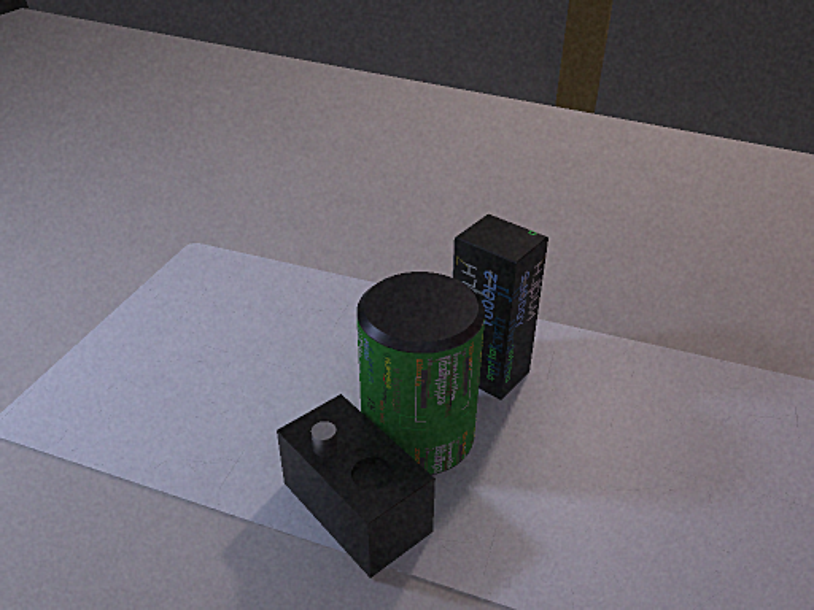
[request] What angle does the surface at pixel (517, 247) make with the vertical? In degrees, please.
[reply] 89
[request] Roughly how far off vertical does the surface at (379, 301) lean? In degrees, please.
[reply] 90
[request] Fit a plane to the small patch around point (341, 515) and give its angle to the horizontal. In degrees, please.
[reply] 90
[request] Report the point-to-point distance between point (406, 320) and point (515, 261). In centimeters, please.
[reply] 8.3
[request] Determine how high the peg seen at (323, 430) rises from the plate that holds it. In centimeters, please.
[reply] 1.4
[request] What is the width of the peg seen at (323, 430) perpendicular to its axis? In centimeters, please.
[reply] 1.4
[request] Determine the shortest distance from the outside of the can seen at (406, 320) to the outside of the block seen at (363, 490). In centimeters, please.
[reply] 0.6
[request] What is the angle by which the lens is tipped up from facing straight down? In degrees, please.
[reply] 52
